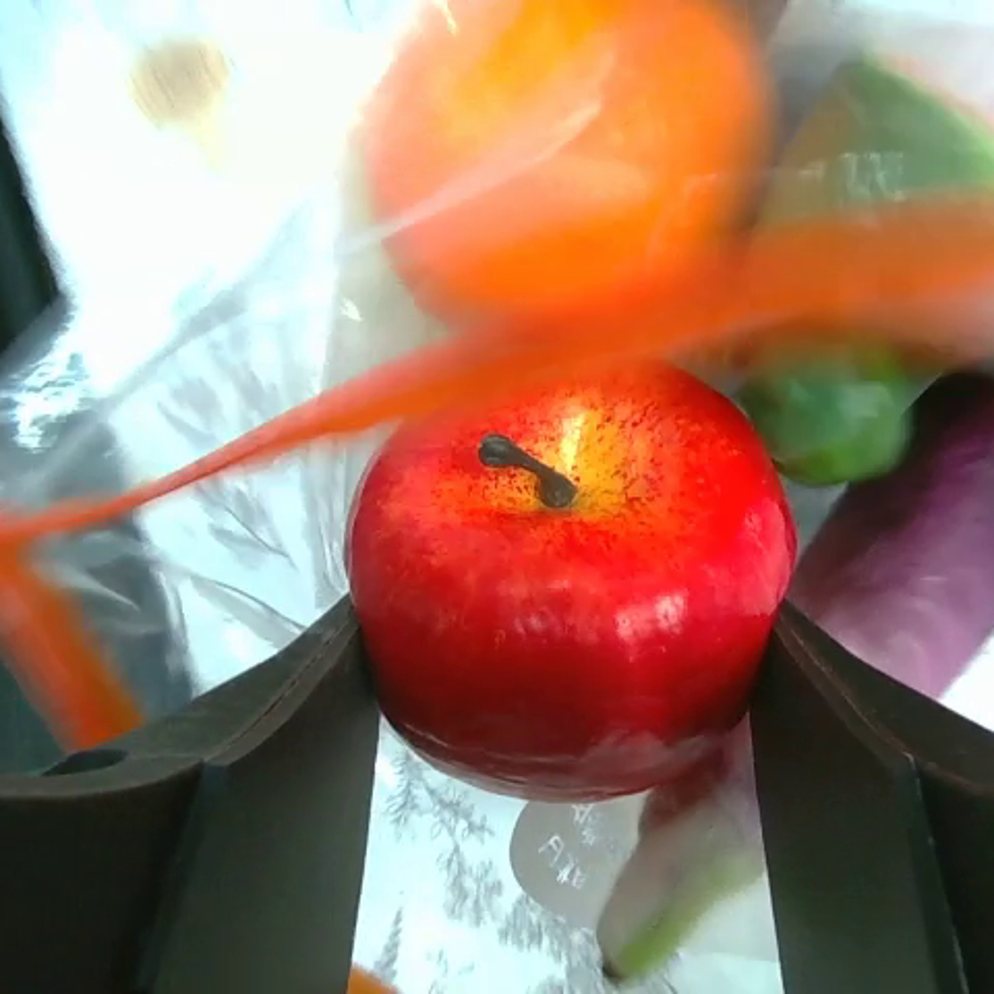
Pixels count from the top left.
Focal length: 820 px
If you read the image row by row starting at the top edge, which of the red apple or the orange ball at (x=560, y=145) comes up first?
the orange ball
A horizontal line sweeps down the photo from the top edge. Which of the orange ball or the red apple does it touch first?
the orange ball
